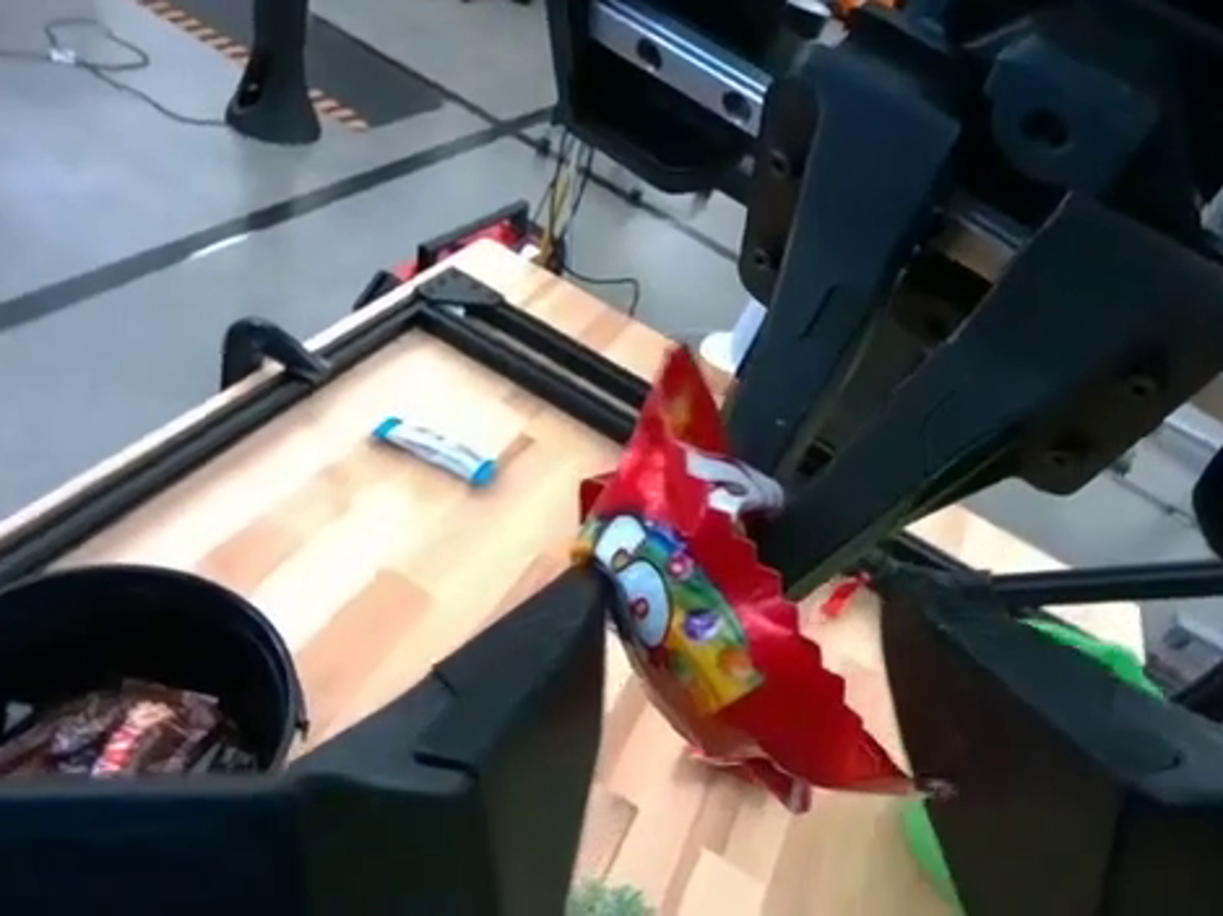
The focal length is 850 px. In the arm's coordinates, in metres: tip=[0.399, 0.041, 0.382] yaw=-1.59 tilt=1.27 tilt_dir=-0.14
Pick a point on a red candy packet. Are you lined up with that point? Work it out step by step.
Red candy packet: pixel (703, 618)
Where the gripper would land if it went straight down: (748, 602)
Gap right in the image ≈ -0.009 m
Gap up in the image ≈ -0.010 m
Image right, in the arm's axes = (cos(yaw), sin(yaw)) = (cos(-1.59), sin(-1.59)) = (-0.019, -1.000)
Image up, in the arm's axes = (-sin(yaw), cos(yaw)) = (1.000, -0.019)
Move = gap right × image right + gap up × image up = -0.009 × (-0.019, -1.000) + (-0.010) × (1.000, -0.019) = (-0.010, 0.009) m
New position = tip + move = (0.399, 0.041) + (-0.010, 0.009) = (0.389, 0.050) m
Distance to move = √((-0.010)² + 0.009²) = 0.013 m
Lined up (within 0.02 m)? 0.013 < 0.02, so yes
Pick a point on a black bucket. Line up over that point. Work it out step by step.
Black bucket: pixel (79, 628)
Where the gripper would land if it went straight down: (748, 602)
Gap right in the image ≈ -0.178 m
Gap up in the image ≈ 0.170 m, ignoring height (the point only appears below the landing spot because of the viewpoint)
Image right, in the arm's axes = (cos(yaw), sin(yaw)) = (cos(-1.59), sin(-1.59)) = (-0.019, -1.000)
Image up, in the arm's axes = (-sin(yaw), cos(yaw)) = (1.000, -0.019)
Move = gap right × image right + gap up × image up = -0.178 × (-0.019, -1.000) + 0.170 × (1.000, -0.019) = (0.173, 0.175) m
New position = tip + move = (0.399, 0.041) + (0.173, 0.175) = (0.572, 0.216) m
Distance to move = √(0.173² + 0.175²) = 0.246 m
Lined up to begin with (within 0.02 m)? 0.246 ≥ 0.02, so no
